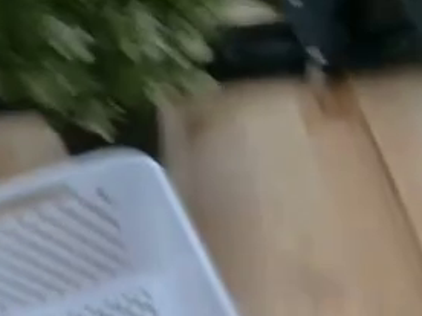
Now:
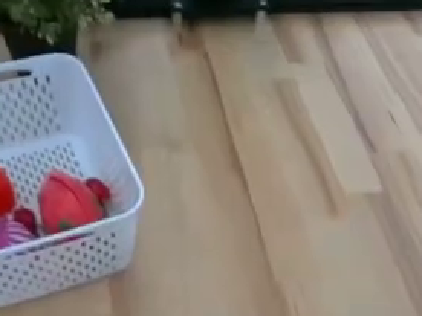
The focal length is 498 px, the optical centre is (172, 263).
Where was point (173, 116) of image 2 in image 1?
[320, 234]
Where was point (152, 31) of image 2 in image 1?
[275, 93]
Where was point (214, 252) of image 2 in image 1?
out of view
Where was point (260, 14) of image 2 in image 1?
out of view
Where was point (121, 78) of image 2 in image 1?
[232, 172]
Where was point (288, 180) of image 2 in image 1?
out of view
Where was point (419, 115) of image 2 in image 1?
out of view
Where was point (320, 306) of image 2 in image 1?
out of view
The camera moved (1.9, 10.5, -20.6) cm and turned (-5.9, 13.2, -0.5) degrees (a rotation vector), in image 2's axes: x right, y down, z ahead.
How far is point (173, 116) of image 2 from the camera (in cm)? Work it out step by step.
Same point in image 1: (320, 234)
Lens distortion: small
With the camera's turn undone = (320, 234) rotated by (5.9, -13.2, 0.5) degrees = (202, 185)
Shift in y = 185 - 116 = 69 px
Pixels from centre = 185 - 263 = -78 px
Depth = (focal length * move down - pixels from centre * move ahead) / shift = (498 * 10.5 - (-78) * (-20.6)) / 69 = (5229 - 1606.8) / 69 = 3622.2 / 69 = 52.5 cm
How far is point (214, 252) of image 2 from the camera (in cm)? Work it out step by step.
Same point in image 1: out of view, so can't triangulate
Depth by eye ≈ 43.4 cm
